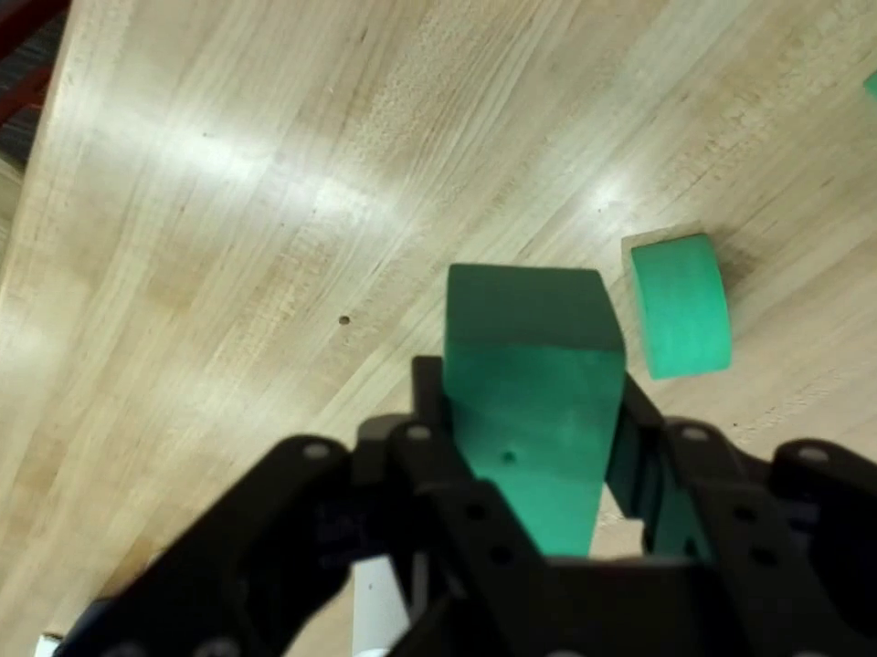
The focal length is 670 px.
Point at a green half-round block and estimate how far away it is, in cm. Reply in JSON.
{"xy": [675, 265], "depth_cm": 32.5}
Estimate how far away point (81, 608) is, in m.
0.661
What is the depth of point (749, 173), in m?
0.314
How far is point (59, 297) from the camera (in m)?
0.397
